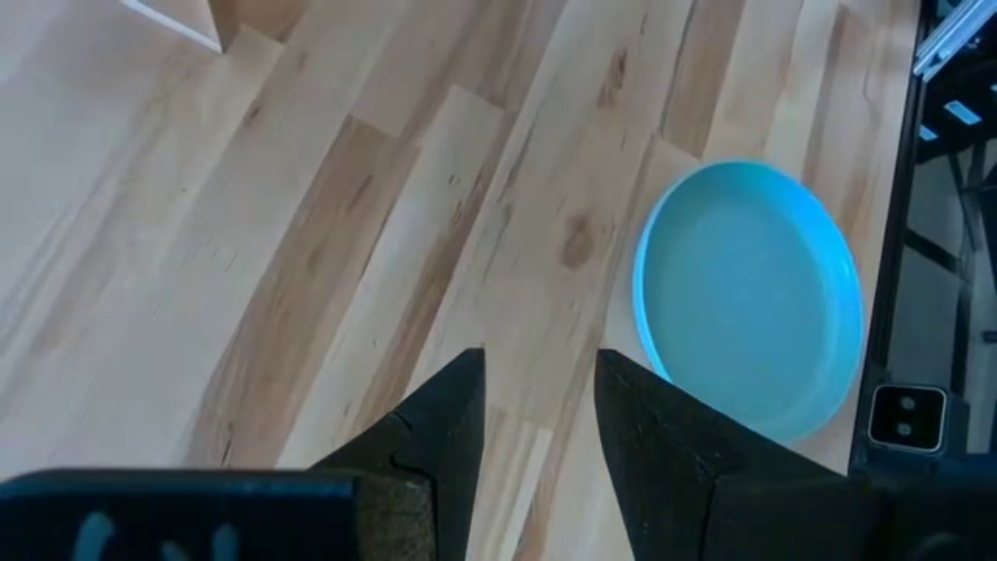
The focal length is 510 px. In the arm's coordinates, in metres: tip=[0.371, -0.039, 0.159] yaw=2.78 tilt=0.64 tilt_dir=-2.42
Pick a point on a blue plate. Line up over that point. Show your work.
Blue plate: pixel (745, 278)
Going straight down, the gripper lands at: (417, 385)
Offset right in the image: about 0.228 m
Offset up in the image: about 0.073 m
Image right, in the arm's axes = (cos(yaw), sin(yaw)) = (cos(2.78), sin(2.78)) = (-0.935, 0.354)
Image up, in the arm's axes = (-sin(yaw), cos(yaw)) = (-0.354, -0.935)
Move = offset right * image right + offset up * image up = 0.228 * (-0.935, 0.354) + 0.073 * (-0.354, -0.935) = (-0.239, 0.012) m
New position = tip + move = (0.371, -0.039) + (-0.239, 0.012) = (0.132, -0.027) m
Length of the move = sqrt((-0.239)^2 + 0.012^2) = 0.239 m
Lined up already (within 0.02 m)? 0.239 >= 0.02, so no
